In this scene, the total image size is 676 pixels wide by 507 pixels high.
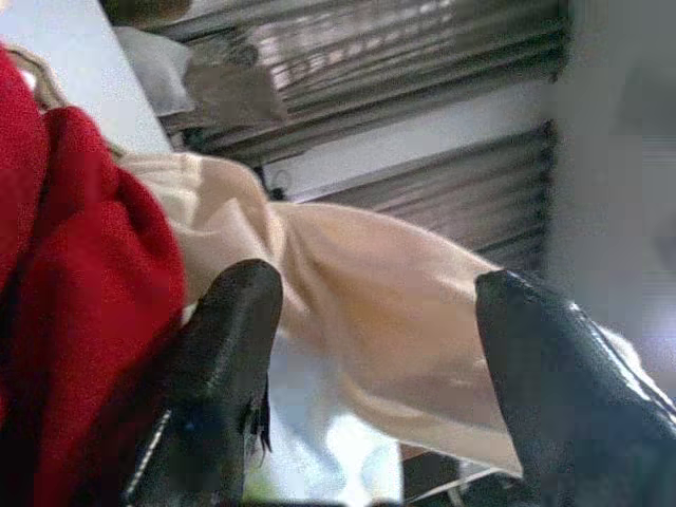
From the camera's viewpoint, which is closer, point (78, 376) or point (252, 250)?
point (78, 376)

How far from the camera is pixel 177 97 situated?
1.005 meters

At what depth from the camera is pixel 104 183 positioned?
8.7 cm

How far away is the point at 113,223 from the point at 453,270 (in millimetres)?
81

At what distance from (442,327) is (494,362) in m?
0.030

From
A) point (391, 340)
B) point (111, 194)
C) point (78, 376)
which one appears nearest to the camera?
point (78, 376)

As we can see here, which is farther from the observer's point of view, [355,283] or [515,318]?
[355,283]

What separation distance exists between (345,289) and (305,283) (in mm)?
14

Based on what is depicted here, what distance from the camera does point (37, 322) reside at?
0.066 meters

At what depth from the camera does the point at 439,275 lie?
114mm

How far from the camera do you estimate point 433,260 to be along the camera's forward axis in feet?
0.384

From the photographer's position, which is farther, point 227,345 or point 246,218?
point 246,218

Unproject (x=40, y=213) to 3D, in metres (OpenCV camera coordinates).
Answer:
(-0.055, -0.007, 0.077)

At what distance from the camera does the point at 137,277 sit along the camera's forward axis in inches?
2.97

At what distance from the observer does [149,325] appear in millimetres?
72

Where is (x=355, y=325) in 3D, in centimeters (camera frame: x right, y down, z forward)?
(0.4, 2.0, 12.2)

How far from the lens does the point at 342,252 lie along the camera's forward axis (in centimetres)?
12.8

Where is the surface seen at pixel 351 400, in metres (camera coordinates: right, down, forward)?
(0.002, 0.038, 0.111)

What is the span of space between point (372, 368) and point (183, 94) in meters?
1.071

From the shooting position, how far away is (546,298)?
7.6 cm

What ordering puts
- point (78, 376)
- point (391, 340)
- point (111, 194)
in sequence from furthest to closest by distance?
point (391, 340), point (111, 194), point (78, 376)

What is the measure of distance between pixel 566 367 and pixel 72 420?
0.073 metres

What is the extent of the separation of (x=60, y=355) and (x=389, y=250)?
3.21 inches
